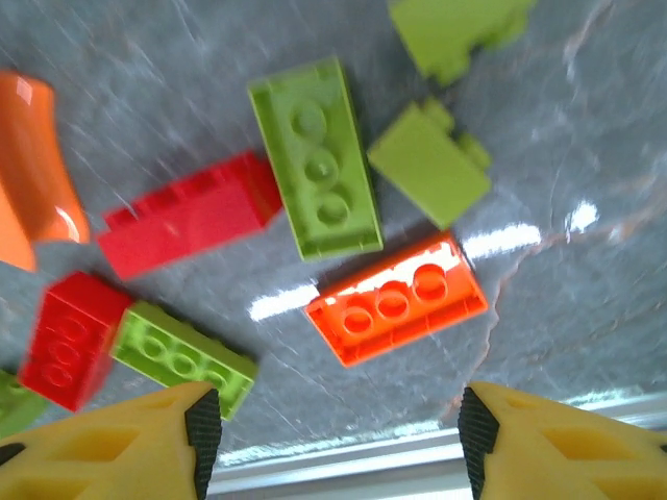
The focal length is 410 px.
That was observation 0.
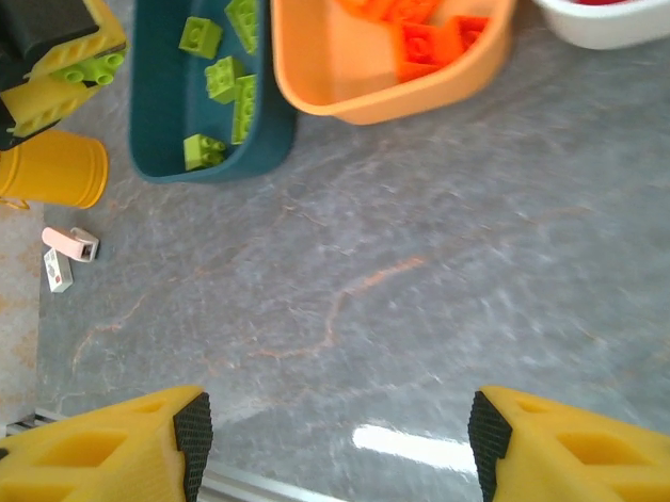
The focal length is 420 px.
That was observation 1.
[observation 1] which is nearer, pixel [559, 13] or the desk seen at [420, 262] pixel [559, 13]
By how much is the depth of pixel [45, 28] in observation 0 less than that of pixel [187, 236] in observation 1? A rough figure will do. 29 cm
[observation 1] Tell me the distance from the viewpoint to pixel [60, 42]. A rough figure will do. 17 cm
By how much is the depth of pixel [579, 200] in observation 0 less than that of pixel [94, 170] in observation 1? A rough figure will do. 37 cm
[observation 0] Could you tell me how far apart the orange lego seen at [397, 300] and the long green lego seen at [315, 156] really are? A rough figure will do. 6 cm
